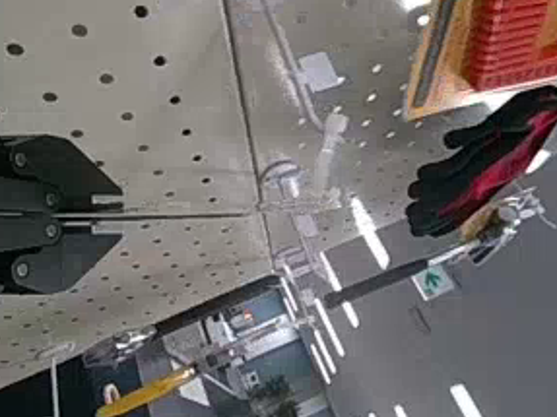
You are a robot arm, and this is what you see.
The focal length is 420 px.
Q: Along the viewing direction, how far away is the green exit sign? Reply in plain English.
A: About 285.3 cm from the camera.
